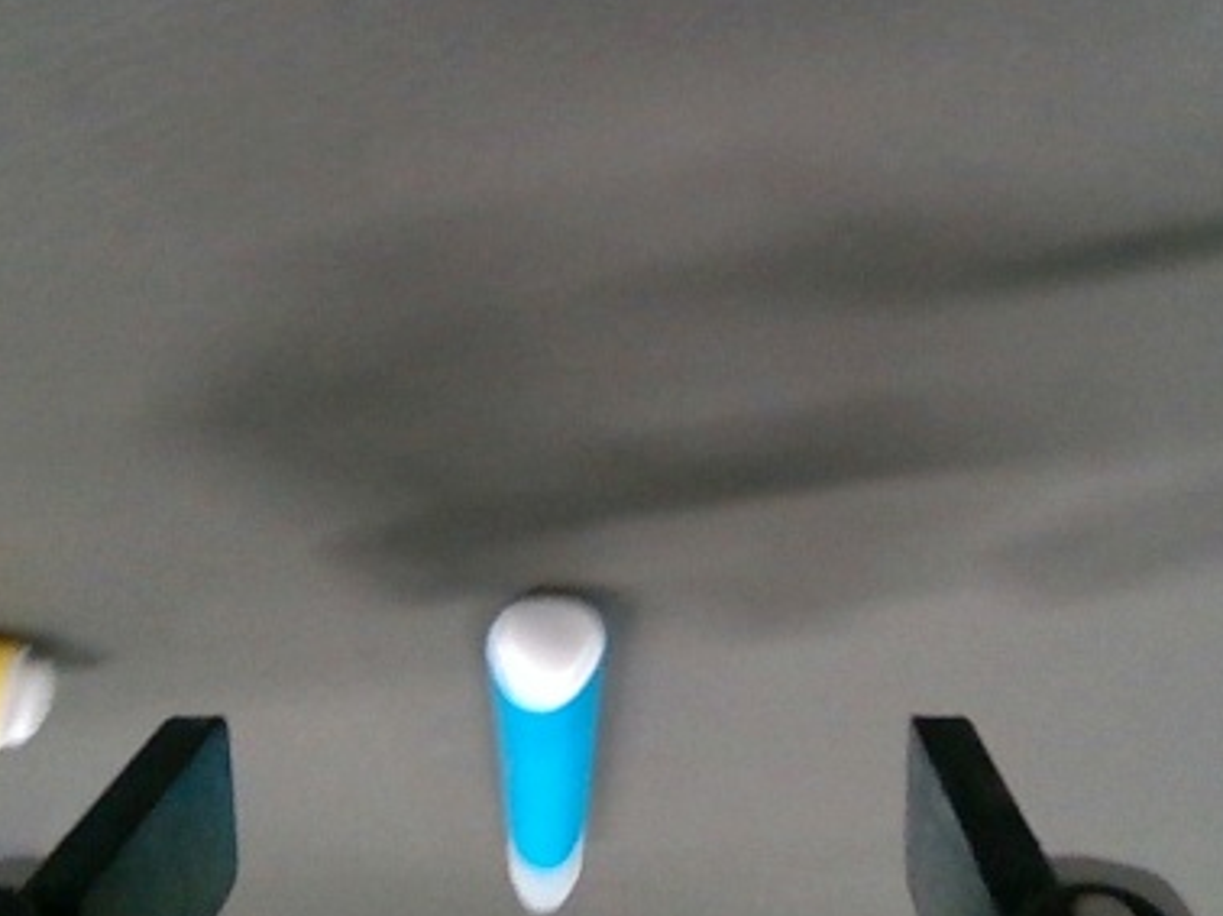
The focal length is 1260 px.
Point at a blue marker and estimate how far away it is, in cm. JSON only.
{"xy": [548, 775], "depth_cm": 18.5}
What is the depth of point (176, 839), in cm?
13.4
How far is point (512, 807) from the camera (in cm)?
20.3
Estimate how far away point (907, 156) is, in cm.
9.6
